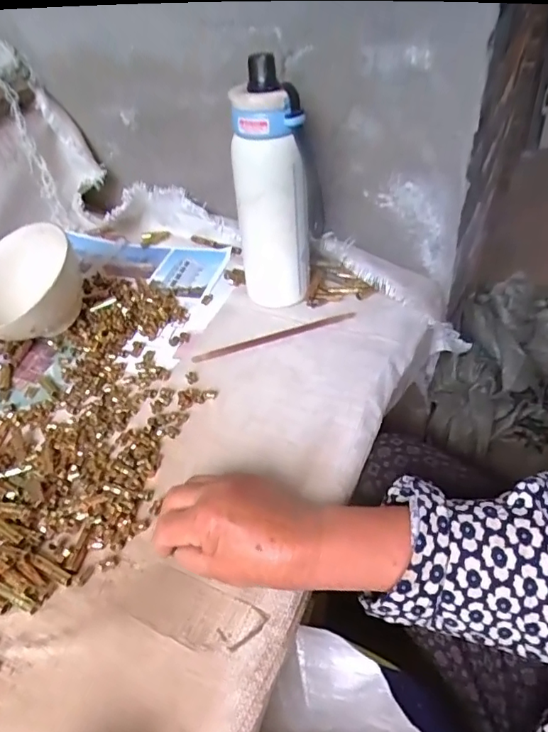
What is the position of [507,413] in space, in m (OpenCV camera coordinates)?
(0.333, 0.068, 0.746)

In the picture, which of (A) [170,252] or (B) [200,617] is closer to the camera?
(B) [200,617]

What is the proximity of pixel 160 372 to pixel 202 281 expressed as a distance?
158 mm

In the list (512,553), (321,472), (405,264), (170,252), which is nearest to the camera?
(512,553)

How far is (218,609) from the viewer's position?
0.37 meters

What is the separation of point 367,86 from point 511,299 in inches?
18.04

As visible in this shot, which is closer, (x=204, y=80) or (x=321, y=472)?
(x=321, y=472)

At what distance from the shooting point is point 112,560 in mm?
406

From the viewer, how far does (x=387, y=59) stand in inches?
18.11

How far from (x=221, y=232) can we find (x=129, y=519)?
39.1 cm

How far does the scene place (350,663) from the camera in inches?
16.47

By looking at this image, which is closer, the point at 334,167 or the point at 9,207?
the point at 334,167

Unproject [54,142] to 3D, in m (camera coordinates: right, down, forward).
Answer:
(-0.287, -0.292, 0.683)

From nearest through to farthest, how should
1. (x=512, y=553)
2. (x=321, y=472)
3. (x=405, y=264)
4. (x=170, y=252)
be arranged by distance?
(x=512, y=553) < (x=321, y=472) < (x=405, y=264) < (x=170, y=252)

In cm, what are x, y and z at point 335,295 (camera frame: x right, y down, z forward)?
(7.3, -8.3, 61.7)

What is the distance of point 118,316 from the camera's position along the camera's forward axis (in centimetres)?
60.6

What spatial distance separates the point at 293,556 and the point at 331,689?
168 mm

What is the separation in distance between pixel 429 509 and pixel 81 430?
13.13 inches

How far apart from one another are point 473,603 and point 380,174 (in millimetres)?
435

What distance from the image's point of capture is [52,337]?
612mm

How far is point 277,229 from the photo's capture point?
1.785ft

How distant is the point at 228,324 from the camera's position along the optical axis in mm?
606

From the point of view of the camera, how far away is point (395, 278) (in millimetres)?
603
